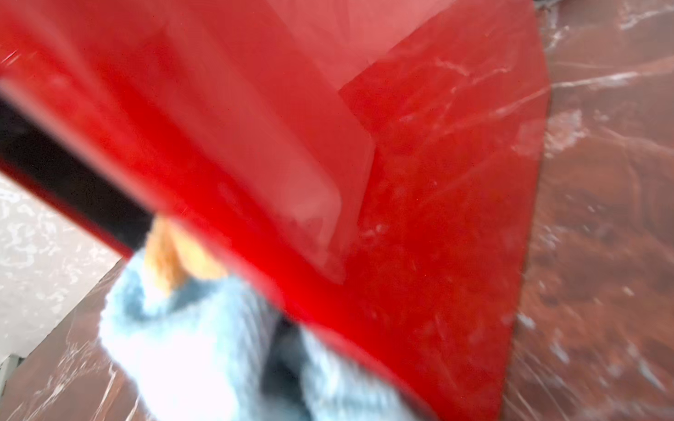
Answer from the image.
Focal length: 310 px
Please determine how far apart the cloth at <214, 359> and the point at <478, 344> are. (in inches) I'd say 3.6 inches.
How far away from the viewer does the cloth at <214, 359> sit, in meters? Its depth is about 0.058 meters.
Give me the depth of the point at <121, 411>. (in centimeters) 19.2 centimeters, roughly.
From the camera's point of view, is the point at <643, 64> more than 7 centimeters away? Yes
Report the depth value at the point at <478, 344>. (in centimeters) The depth is 10.7 centimeters.
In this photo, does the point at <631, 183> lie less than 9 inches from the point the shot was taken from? Yes
